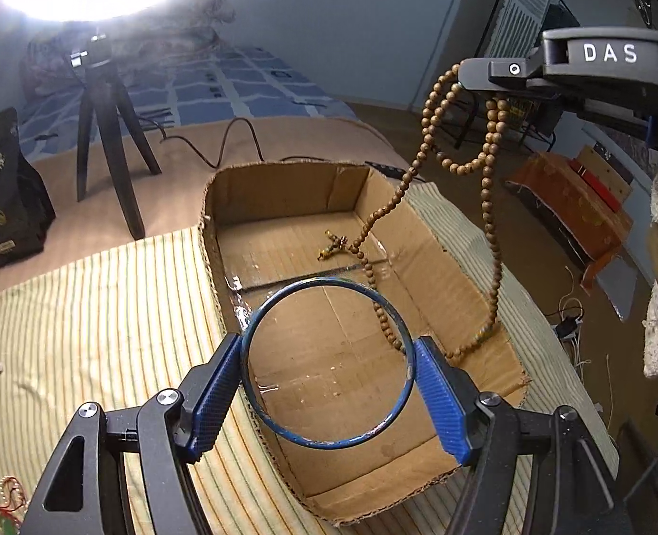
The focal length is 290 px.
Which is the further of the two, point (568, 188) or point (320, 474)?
point (568, 188)

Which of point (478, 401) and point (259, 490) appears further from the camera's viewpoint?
point (259, 490)

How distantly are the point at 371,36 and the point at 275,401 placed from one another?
1.853m

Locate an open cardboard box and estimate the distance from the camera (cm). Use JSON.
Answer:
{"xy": [420, 229], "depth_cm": 24.9}

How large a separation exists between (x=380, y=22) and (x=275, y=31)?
0.630 metres

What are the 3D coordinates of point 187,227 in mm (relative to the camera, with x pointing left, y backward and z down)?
(141, -268, -40)

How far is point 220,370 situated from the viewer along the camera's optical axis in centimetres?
8.8

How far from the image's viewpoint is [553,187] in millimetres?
1121

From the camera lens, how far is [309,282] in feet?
0.411

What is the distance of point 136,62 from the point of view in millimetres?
619

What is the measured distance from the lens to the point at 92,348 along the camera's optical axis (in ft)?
0.534

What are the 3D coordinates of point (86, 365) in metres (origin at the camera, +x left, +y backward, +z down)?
(0.179, -0.154, 0.073)

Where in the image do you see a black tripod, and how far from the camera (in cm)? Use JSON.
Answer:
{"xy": [110, 152], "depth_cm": 19.9}

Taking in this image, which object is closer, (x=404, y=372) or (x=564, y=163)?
(x=404, y=372)

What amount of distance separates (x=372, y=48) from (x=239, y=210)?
1715 mm

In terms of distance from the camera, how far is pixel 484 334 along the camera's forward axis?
0.640ft

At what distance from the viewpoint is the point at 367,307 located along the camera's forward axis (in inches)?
9.60

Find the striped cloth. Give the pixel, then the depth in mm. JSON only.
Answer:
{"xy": [86, 334], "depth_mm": 167}

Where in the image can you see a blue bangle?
(325, 431)

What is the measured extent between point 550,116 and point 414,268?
2.429 m

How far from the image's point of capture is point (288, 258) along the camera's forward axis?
0.255 meters

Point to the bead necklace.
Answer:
[490,210]
